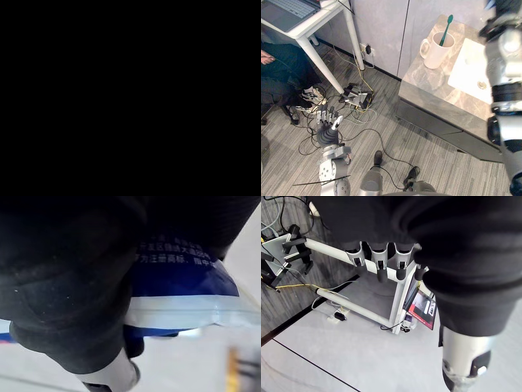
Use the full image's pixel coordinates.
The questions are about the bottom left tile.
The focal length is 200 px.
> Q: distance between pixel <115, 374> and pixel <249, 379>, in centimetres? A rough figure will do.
37 cm or so.
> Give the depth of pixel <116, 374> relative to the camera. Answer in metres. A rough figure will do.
0.09 m or so.
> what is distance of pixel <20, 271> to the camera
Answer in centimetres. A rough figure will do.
It's roughly 6 cm from the lens.
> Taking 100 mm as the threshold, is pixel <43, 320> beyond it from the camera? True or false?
False.
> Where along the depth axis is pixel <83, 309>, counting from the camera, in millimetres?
Maybe 69 mm.
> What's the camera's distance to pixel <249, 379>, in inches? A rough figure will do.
About 13 in.
